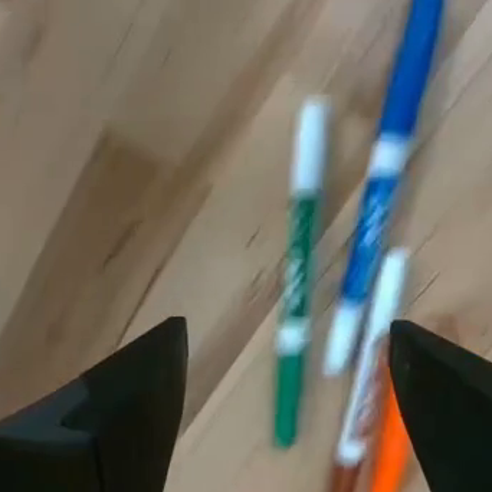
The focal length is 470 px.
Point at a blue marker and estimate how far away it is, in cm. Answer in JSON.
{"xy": [389, 144], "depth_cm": 15.3}
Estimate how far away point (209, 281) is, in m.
0.180
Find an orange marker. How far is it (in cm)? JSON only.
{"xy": [384, 463], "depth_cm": 19.5}
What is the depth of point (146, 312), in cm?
18.5
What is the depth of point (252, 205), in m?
0.170
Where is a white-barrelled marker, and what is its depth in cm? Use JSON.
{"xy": [367, 366], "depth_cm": 18.1}
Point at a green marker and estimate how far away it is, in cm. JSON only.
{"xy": [294, 274], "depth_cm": 16.8}
